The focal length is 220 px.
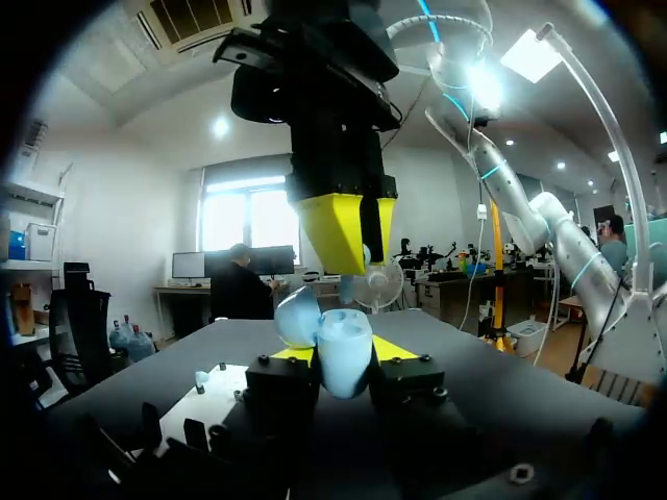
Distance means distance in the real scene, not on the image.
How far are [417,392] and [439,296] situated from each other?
1.520 m

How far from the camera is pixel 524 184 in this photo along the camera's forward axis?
2.699m

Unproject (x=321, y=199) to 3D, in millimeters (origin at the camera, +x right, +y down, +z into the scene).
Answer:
(-8, -21, 80)

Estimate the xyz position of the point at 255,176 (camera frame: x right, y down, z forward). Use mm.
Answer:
(-1219, -1093, 2759)

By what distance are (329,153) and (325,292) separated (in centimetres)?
228.7

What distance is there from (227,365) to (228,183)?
3.122m

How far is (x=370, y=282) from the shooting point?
3.806 feet

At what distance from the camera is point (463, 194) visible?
9.017 feet

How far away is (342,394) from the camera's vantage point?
9.5cm

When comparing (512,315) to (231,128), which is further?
(231,128)

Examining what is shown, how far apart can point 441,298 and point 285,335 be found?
151.6cm

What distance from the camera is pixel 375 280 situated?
114.8 centimetres

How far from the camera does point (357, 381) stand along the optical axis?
0.313ft

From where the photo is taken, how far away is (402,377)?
7.0cm

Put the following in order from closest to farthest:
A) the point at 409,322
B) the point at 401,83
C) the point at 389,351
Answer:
the point at 389,351, the point at 409,322, the point at 401,83

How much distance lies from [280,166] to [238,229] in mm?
1058

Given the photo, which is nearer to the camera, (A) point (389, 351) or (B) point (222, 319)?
(A) point (389, 351)

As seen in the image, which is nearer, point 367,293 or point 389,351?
point 389,351

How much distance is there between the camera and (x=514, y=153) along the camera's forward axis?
2.439 m

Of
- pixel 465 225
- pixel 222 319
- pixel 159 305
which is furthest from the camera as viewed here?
pixel 465 225

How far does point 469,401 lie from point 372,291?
100.6 centimetres

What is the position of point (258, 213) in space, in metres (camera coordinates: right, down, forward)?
(-1.155, -0.574, 2.825)

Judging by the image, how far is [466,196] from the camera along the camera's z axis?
2747 mm
